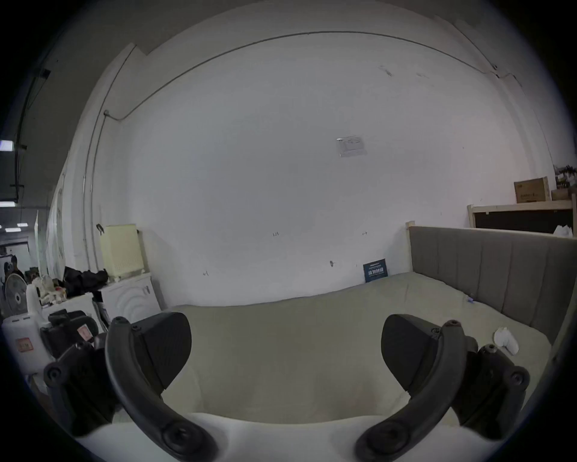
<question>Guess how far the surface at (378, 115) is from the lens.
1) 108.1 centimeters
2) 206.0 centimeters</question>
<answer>1) 108.1 centimeters</answer>
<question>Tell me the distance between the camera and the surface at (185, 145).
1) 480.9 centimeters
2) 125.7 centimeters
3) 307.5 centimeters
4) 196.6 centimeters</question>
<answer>2) 125.7 centimeters</answer>
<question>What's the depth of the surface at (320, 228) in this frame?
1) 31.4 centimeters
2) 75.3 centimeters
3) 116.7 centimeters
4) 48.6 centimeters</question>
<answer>3) 116.7 centimeters</answer>
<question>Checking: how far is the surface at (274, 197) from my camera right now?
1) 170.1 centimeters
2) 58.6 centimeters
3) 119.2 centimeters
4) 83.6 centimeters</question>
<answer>3) 119.2 centimeters</answer>
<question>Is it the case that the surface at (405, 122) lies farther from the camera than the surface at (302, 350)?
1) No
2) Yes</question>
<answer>2) Yes</answer>
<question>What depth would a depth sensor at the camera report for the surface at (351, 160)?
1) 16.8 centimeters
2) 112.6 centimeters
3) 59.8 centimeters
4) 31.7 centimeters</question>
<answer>2) 112.6 centimeters</answer>
